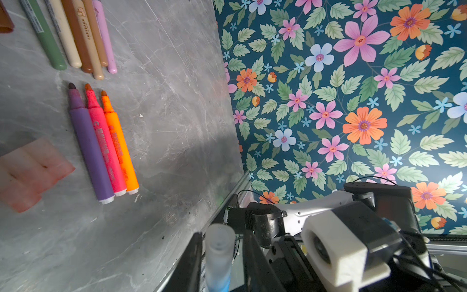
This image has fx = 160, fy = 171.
the pink pen seen at column 96, row 112 along-axis offset from fingertips	12.0 centimetres
the pink pen seen at column 96, row 112 left or right of hand	left
